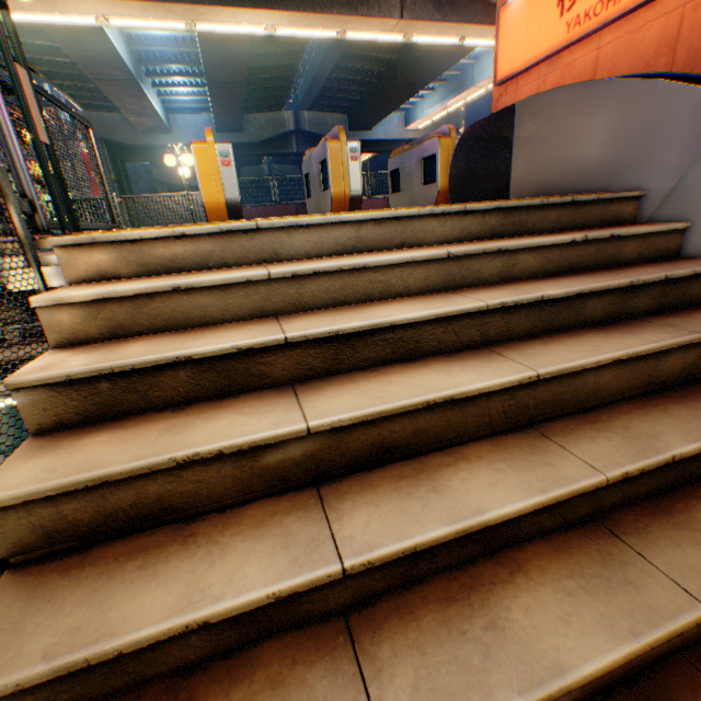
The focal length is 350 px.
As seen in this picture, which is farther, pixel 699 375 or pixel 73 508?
pixel 699 375

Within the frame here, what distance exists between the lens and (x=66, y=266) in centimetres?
182

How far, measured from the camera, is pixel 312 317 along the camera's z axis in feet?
5.83

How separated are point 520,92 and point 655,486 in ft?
35.3

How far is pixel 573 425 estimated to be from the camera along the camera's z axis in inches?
63.4

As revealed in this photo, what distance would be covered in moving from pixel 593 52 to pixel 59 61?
1020 inches

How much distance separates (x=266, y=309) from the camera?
1833 millimetres

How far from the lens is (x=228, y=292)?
1752 mm

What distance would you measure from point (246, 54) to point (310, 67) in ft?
43.2

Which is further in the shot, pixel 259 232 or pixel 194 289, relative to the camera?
pixel 259 232

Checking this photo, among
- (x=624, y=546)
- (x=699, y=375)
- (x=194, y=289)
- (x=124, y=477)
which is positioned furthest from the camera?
(x=699, y=375)

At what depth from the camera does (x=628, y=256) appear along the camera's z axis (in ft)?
8.07

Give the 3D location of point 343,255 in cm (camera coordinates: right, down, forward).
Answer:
(-5, -60, 223)

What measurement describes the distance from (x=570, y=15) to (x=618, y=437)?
984 centimetres

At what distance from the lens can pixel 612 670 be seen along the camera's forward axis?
3.41ft

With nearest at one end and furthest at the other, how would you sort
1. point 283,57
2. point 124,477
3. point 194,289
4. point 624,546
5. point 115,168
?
point 124,477, point 624,546, point 194,289, point 283,57, point 115,168

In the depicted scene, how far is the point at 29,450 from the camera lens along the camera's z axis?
1.25 m

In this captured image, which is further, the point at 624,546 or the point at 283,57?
the point at 283,57

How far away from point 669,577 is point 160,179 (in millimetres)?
61258

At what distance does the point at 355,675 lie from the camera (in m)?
0.95

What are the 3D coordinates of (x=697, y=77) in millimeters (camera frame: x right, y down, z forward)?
(2536, -1999, 2564)

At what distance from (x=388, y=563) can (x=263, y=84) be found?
98.5 ft

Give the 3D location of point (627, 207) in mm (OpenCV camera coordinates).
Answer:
(2190, -1132, 2775)
